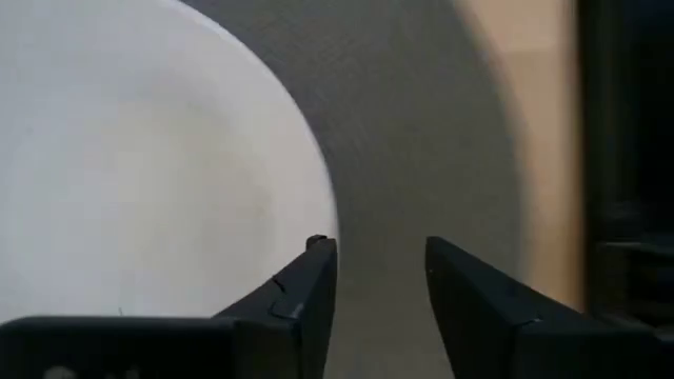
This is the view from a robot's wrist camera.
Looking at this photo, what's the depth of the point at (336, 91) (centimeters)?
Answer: Roughly 16.9 centimeters from the viewpoint.
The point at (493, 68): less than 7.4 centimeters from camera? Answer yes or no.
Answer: no
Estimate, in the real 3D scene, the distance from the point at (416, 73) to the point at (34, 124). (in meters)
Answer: It comes to 0.177 meters.
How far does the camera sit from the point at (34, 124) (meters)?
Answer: Around 0.145 meters.
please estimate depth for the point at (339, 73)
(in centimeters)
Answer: Maybe 16.9 centimeters.
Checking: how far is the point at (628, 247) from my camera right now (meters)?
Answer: About 0.191 meters from the camera.
